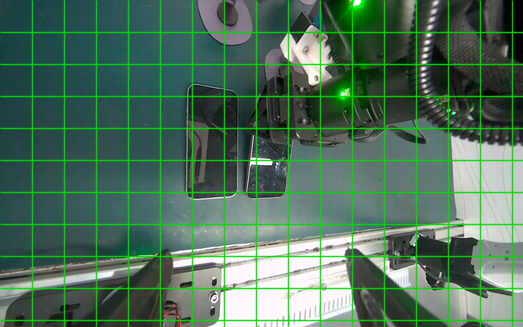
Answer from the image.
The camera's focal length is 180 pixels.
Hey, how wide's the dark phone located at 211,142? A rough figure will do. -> The estimated width of the dark phone located at 211,142 is 0.07m.
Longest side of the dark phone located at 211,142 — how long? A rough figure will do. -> Physically, the dark phone located at 211,142 is about 0.15m in length.
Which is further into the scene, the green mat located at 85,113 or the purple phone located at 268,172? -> Between the purple phone located at 268,172 and the green mat located at 85,113, the one that lies farther from the camera is the purple phone.
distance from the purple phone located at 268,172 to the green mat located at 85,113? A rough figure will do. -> The Euclidean distance from the purple phone located at 268,172 to the green mat located at 85,113 measures 0.24m.
